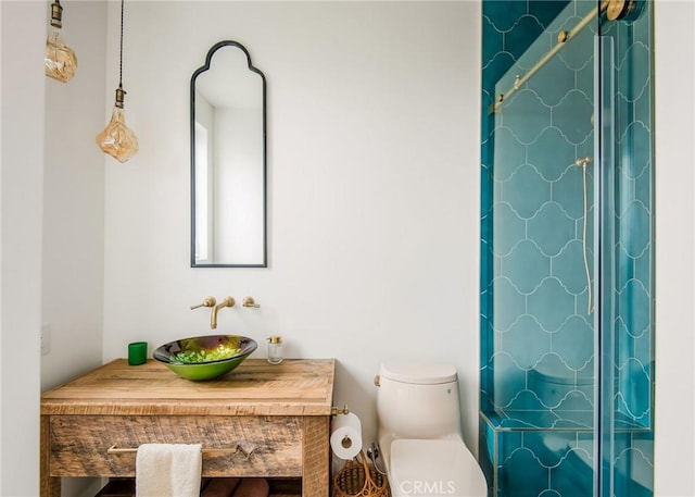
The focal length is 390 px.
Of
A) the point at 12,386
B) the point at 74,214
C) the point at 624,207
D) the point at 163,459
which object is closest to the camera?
the point at 12,386

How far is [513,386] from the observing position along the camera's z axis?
5.11ft

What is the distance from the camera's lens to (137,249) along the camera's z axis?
171 centimetres

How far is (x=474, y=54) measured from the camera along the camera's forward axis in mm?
1701

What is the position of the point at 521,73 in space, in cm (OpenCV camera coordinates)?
(68, -68, 152)

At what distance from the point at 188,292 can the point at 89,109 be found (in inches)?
33.3

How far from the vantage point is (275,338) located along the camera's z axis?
1.61 metres

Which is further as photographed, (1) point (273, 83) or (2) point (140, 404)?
(1) point (273, 83)

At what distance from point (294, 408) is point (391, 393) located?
1.66ft

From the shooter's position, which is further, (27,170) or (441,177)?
(441,177)

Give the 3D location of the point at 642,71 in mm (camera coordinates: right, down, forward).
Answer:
(650, -390, 863)

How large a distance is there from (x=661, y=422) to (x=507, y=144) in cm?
112

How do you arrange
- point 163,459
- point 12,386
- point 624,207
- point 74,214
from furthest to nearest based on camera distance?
1. point 74,214
2. point 163,459
3. point 624,207
4. point 12,386

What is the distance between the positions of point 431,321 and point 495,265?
14.1 inches

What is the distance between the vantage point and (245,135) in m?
1.69

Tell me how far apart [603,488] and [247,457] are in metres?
0.97

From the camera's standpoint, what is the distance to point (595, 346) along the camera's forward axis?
3.29 feet

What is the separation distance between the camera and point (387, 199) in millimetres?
1697

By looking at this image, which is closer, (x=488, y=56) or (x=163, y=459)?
(x=163, y=459)

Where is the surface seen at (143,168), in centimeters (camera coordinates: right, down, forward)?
(-88, -35, 170)

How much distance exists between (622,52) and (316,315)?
134 centimetres

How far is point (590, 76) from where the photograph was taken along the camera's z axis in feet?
3.51

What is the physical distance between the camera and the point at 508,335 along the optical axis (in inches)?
62.3
